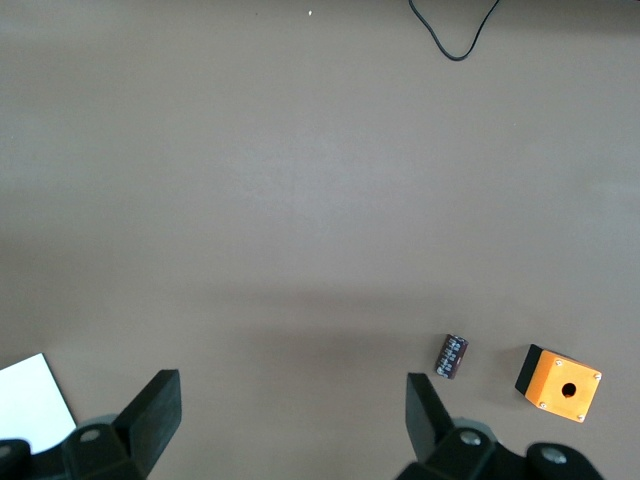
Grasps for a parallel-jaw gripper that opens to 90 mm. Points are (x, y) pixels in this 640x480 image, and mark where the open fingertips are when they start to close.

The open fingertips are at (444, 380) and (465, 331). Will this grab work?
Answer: Yes

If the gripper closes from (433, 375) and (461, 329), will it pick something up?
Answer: Yes

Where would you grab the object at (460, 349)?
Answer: [[430, 352], [468, 352]]

